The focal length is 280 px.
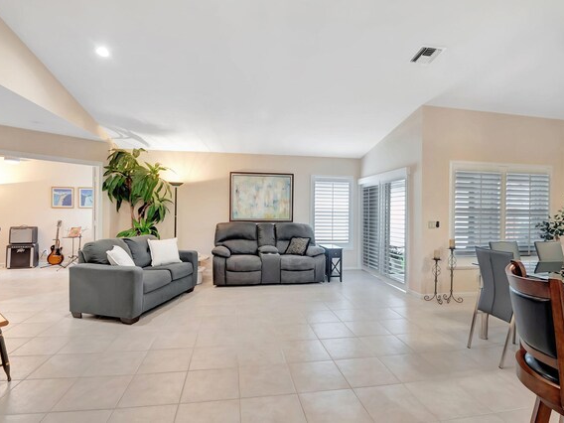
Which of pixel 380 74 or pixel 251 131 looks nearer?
pixel 380 74

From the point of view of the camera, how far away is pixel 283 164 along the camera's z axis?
603cm

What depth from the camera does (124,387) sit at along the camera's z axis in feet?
6.64

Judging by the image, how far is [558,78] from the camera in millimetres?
3732

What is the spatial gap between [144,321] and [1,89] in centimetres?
289

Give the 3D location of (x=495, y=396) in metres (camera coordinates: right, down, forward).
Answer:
(1.50, 1.30, 2.04)

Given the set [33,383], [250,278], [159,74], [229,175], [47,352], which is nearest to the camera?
[33,383]

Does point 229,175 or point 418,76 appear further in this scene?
point 229,175

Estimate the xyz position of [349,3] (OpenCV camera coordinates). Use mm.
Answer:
(587, -1832, 2526)

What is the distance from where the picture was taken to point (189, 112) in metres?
4.33

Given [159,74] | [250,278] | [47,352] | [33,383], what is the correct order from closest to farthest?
[33,383]
[47,352]
[159,74]
[250,278]

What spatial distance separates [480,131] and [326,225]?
10.1 feet

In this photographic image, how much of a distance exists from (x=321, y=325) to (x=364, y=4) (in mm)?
3195

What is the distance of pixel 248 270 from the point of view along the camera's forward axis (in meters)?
4.86

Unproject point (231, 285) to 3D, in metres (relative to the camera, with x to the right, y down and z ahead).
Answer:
(-0.86, 1.27, 4.86)

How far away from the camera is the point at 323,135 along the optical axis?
5.13 meters

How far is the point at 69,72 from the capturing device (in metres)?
3.47

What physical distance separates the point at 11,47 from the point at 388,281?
236 inches

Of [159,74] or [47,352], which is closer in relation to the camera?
[47,352]

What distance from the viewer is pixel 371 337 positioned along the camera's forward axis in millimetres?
2934

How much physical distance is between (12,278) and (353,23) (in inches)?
264

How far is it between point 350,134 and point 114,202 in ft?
15.1

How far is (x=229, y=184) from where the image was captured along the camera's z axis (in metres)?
5.87
